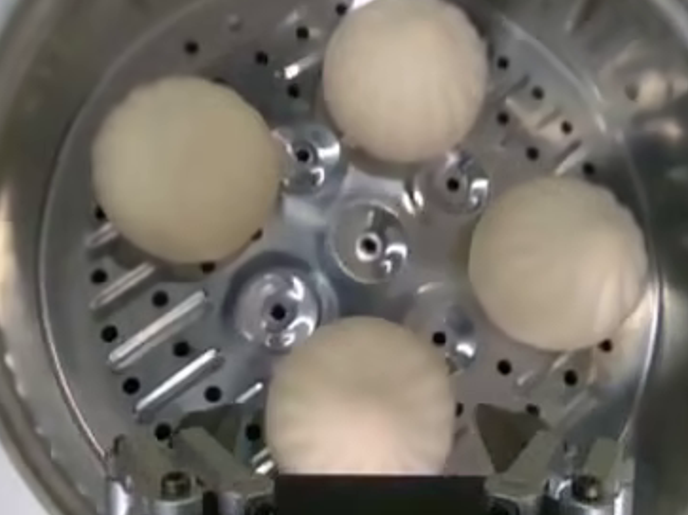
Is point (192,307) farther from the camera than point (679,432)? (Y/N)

Y

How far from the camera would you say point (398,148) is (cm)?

Around 27.1 cm.

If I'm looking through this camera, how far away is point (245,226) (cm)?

Maybe 25.4 cm.

